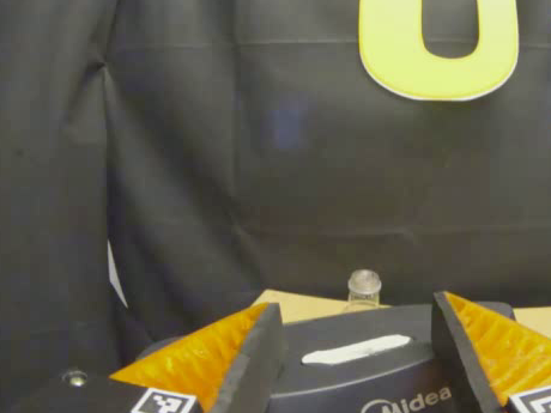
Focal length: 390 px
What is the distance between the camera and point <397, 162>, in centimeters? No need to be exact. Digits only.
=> 67
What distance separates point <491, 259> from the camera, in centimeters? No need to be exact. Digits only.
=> 67
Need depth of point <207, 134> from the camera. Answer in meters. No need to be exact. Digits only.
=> 0.74
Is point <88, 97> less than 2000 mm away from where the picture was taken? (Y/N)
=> Y
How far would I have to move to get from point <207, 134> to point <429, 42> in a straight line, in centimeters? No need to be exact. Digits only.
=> 47
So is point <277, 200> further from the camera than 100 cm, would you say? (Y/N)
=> N
